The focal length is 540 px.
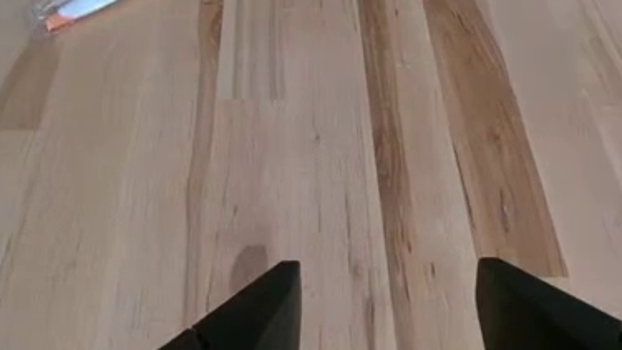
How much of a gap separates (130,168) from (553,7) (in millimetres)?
290

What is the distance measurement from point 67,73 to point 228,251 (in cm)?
15.4

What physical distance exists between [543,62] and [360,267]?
7.19 inches

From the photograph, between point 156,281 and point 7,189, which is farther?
point 7,189

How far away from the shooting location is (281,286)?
91mm

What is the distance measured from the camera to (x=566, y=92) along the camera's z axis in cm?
31.4

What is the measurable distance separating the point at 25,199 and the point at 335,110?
167 mm

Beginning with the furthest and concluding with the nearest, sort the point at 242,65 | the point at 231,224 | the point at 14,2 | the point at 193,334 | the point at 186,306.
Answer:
the point at 14,2 > the point at 242,65 > the point at 231,224 > the point at 186,306 > the point at 193,334

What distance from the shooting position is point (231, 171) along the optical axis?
0.286m

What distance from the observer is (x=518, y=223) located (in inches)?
10.49

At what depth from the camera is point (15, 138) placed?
0.299 metres

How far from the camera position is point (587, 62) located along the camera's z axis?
328 millimetres

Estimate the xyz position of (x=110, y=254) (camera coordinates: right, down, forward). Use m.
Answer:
(-0.094, 0.038, 0.261)

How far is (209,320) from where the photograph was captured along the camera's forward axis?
78mm

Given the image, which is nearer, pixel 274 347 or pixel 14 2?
pixel 274 347

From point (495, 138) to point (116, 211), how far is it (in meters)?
0.204

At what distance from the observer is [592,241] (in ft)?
0.852

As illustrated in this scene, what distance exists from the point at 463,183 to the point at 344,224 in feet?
0.225

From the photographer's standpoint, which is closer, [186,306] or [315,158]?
[186,306]

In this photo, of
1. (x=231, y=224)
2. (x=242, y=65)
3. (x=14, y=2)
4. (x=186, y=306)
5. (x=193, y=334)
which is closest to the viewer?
(x=193, y=334)

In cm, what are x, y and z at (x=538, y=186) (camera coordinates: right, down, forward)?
(12.1, 0.6, 27.8)

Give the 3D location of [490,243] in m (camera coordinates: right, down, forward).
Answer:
(0.089, 0.034, 0.261)

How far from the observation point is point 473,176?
0.925 ft
